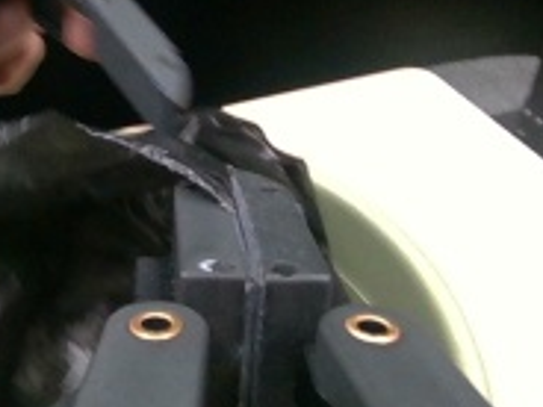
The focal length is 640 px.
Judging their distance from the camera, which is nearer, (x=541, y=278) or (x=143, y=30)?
(x=143, y=30)

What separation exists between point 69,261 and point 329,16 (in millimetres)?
1369

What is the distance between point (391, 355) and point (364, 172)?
495 mm

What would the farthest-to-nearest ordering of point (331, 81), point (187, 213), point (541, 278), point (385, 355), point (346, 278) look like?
point (331, 81), point (541, 278), point (346, 278), point (187, 213), point (385, 355)

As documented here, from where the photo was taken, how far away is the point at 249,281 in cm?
8.1

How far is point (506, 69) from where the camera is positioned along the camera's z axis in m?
1.80

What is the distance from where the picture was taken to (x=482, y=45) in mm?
1652

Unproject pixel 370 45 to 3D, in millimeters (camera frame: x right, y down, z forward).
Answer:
(221, -362, 1511)

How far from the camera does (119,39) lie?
0.16 metres

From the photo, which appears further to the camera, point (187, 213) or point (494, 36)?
point (494, 36)

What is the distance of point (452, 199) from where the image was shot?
1.770 feet

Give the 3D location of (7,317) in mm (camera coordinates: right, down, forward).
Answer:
(-51, 22, 118)

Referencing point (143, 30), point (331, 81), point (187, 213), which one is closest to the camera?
point (187, 213)

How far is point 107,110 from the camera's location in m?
1.33

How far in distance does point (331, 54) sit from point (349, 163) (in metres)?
0.96

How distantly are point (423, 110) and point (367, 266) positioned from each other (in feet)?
1.43

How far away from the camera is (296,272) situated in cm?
8.2

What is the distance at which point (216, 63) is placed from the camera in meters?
1.37

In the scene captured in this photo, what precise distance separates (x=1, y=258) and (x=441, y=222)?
0.44 meters

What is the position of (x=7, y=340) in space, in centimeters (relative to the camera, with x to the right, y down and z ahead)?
(-5.0, 2.6, 11.7)

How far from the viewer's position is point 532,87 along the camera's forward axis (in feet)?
5.60

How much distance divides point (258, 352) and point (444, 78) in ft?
5.82

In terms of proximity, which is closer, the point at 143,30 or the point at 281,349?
the point at 281,349
